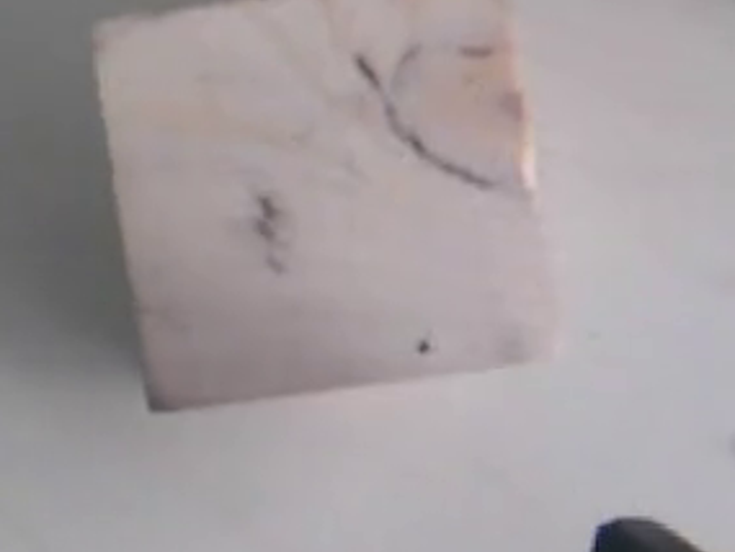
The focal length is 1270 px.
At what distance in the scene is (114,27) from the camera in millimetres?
120

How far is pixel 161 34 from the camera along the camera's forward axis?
12.0 centimetres

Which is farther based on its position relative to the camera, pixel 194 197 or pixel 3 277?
pixel 3 277

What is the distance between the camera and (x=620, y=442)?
0.525 ft

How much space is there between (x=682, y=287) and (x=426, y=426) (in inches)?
1.39

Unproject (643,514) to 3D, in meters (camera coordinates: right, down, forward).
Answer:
(0.033, 0.029, 0.160)

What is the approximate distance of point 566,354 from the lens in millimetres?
160

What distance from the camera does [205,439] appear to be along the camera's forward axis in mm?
157

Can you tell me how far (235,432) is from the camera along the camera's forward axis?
158 mm

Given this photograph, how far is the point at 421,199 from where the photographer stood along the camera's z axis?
0.122 meters

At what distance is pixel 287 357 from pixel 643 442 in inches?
2.29

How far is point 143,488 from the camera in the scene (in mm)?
157

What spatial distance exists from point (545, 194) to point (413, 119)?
1.70 inches

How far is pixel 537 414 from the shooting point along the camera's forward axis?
0.524ft

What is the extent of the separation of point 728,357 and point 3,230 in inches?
3.57

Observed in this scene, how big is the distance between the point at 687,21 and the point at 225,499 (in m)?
0.082

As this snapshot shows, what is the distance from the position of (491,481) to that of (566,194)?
0.036 m

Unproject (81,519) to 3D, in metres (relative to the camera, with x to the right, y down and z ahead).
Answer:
(-0.036, 0.031, 0.156)

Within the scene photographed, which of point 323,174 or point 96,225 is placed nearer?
point 323,174

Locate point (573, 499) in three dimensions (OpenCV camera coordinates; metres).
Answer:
(0.025, 0.027, 0.160)
